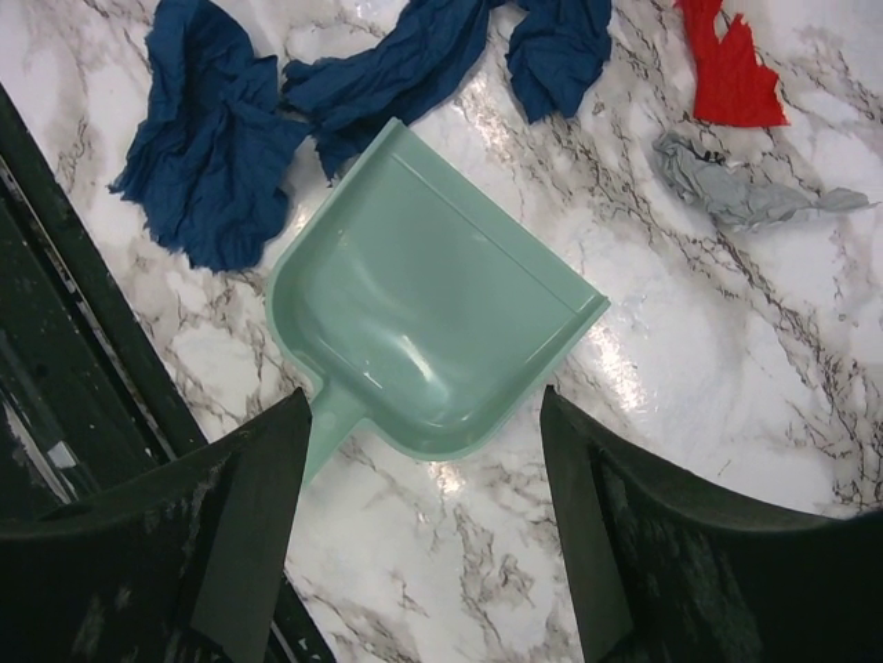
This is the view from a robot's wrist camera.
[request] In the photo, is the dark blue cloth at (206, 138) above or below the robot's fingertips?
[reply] above
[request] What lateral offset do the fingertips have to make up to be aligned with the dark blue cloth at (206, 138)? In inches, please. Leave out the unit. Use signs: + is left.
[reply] 4.6
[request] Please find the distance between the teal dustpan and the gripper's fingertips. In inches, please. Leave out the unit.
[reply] 5.7
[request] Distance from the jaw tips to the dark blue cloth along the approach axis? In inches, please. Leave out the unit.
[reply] 6.9
